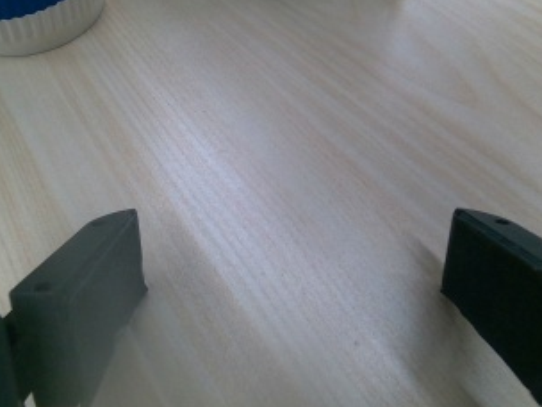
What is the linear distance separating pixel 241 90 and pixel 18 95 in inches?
3.11

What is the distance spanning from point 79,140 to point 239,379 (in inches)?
3.54

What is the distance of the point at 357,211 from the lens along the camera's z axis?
11.3 centimetres

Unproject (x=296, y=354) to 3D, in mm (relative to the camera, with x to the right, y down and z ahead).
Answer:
(6, 36, 93)

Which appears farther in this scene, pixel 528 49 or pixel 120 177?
pixel 528 49

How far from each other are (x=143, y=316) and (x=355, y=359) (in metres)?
0.053

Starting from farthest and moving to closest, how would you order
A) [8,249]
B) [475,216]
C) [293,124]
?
[293,124], [8,249], [475,216]

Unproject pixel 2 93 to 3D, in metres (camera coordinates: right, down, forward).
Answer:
(-0.095, -0.039, 0.134)

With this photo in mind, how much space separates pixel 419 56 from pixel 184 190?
0.330 feet

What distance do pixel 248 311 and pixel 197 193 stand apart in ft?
0.126

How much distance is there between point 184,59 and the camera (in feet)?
0.472

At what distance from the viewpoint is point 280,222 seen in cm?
11.1

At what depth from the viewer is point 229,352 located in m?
0.093

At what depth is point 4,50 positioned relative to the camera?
5.51 inches

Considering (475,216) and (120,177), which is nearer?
(475,216)

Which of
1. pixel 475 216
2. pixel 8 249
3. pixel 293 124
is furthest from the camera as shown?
pixel 293 124

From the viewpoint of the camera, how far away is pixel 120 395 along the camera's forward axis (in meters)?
0.088

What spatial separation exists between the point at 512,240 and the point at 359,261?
4.0 centimetres

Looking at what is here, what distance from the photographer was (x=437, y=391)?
9.0 centimetres

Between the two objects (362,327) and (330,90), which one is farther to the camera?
(330,90)

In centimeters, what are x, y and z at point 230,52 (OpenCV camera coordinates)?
(-1.5, -5.7, 14.6)

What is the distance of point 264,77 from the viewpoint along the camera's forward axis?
0.457ft

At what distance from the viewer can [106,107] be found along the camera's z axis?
5.17 inches
